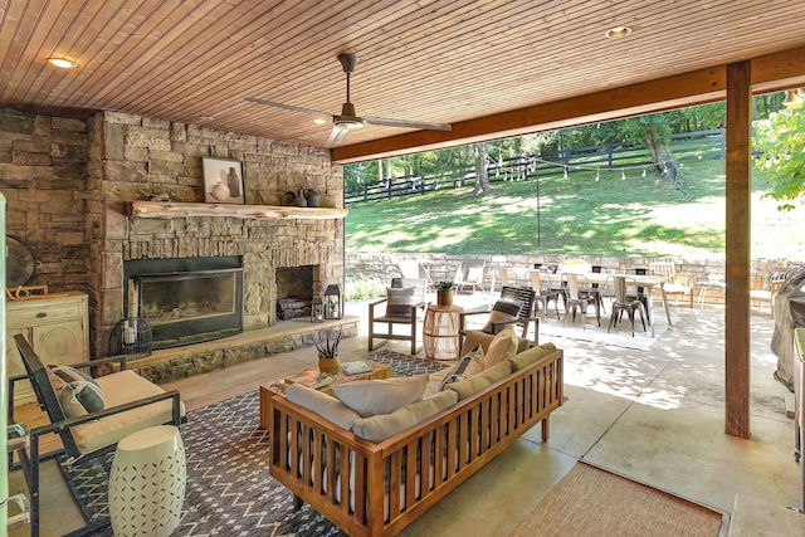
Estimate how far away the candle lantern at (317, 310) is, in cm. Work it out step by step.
Edges: (317, 296), (317, 322)
Real span ≈ 37.1 cm
Span in pixels = 322 - 296 = 26 px
Focal length ≈ 430 px
Distance = focal length × real span / span in pixels = 430 × 37.1 / 26 = 613.6 cm
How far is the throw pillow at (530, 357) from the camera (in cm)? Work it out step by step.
Edges: (511, 365), (555, 346)
Real span ≈ 33.7 cm
Span in pixels = √((555 - 511)² + (365 - 346)²) = 48 px
Distance = focal length × real span / span in pixels = 430 × 33.7 / 48 = 301.9 cm
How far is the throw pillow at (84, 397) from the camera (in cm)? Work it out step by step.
Edges: (62, 404), (102, 393)
Real span ≈ 24.1 cm
Span in pixels = √((102 - 62)² + (404 - 393)²) = 41 px
Distance = focal length × real span / span in pixels = 430 × 24.1 / 41 = 252.8 cm
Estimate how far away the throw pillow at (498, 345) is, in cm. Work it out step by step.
Edges: (483, 361), (518, 339)
Real span ≈ 29.3 cm
Span in pixels = √((518 - 483)² + (361 - 339)²) = 41 px
Distance = focal length × real span / span in pixels = 430 × 29.3 / 41 = 307.3 cm
